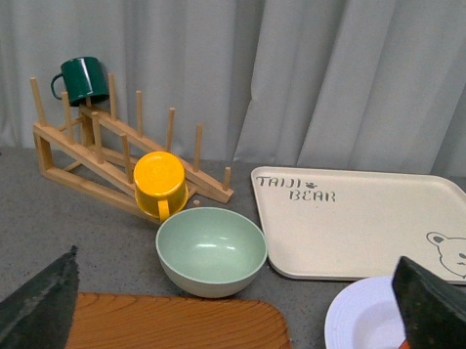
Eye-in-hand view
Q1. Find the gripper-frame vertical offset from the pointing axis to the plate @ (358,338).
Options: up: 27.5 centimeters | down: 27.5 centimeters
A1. down: 27.5 centimeters

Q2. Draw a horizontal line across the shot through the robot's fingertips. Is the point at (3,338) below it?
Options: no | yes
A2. yes

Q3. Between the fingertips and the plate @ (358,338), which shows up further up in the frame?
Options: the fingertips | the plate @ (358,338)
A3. the fingertips

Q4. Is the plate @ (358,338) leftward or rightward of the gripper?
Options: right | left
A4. right

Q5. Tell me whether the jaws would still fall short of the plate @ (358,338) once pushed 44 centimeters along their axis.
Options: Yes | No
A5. No

